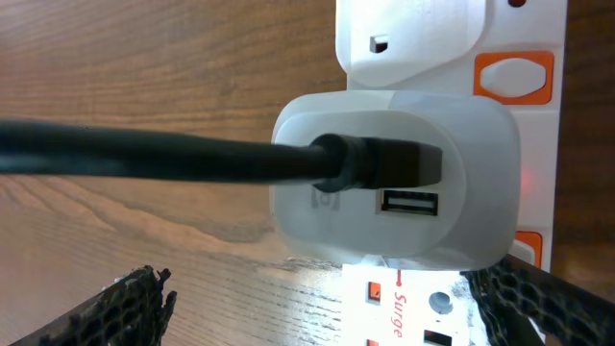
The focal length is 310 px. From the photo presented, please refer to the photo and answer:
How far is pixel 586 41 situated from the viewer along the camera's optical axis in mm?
101

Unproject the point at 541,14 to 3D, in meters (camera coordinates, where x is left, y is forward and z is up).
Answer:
(-0.067, 0.087, 0.044)

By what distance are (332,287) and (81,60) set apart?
265 millimetres

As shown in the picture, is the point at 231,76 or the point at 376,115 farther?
the point at 231,76

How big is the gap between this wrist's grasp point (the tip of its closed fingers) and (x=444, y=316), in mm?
49

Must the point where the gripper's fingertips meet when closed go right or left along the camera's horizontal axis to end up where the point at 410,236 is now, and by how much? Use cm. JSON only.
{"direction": "right", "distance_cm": 2.6}

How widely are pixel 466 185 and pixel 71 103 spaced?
0.310 m

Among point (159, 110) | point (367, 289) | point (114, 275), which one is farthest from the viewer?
point (114, 275)

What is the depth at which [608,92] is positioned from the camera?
0.099 metres

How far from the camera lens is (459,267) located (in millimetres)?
75

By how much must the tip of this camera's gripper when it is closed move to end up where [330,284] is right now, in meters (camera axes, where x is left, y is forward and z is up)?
(-0.013, 0.058, -0.020)

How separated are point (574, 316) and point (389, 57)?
82 mm

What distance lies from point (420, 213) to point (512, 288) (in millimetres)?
28

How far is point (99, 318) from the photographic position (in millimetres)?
71

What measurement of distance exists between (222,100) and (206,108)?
14mm

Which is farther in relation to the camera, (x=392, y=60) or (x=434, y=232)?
(x=392, y=60)

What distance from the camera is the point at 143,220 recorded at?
22.1 centimetres

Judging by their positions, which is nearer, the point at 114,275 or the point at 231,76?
the point at 231,76

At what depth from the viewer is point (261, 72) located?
0.167m

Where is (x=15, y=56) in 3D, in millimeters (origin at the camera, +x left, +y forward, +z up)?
(287, 308, 115)

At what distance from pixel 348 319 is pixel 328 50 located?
0.119 meters

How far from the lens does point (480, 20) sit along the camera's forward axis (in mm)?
89

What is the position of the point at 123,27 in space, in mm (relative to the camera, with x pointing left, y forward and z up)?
(131, 223, 104)

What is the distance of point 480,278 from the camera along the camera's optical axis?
8.2cm

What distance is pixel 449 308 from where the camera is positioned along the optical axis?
0.335 ft

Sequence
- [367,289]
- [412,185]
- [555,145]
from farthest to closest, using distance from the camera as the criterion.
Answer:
[367,289]
[555,145]
[412,185]

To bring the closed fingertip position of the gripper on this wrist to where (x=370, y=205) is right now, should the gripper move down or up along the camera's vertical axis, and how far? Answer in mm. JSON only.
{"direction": "up", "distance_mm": 26}
